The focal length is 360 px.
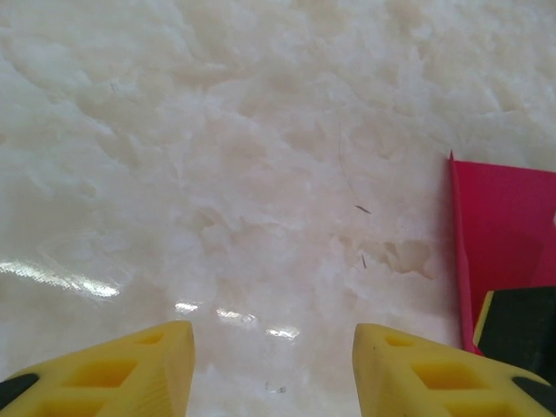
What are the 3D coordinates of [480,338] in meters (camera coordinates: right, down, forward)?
(0.112, 0.072, 0.197)

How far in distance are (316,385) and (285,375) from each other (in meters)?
0.021

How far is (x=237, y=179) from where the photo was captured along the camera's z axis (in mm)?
229

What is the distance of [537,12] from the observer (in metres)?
0.386

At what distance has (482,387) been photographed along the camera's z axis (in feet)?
0.205

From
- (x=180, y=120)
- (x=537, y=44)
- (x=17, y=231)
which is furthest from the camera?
(x=537, y=44)

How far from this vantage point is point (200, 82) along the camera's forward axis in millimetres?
235

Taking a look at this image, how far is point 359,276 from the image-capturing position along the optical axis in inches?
9.54

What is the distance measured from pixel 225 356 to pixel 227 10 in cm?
23.3

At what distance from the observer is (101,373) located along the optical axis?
0.071 meters

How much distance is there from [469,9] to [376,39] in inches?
5.04

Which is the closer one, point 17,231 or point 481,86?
point 17,231

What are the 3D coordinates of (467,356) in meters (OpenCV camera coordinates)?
(0.038, 0.030, 0.071)

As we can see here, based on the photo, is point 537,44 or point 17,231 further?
point 537,44

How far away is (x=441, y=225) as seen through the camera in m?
0.275

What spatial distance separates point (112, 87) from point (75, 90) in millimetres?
20

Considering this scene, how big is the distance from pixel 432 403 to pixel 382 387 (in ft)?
0.059

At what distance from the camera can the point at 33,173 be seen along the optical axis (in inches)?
7.53

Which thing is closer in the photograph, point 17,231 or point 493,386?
point 493,386

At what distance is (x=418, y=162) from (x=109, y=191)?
22.3cm

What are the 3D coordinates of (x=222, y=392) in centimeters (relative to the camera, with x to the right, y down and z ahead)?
(-3.1, 10.3, 19.8)

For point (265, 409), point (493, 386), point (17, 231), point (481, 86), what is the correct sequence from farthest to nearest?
point (481, 86) → point (265, 409) → point (17, 231) → point (493, 386)

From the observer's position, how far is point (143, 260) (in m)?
0.200
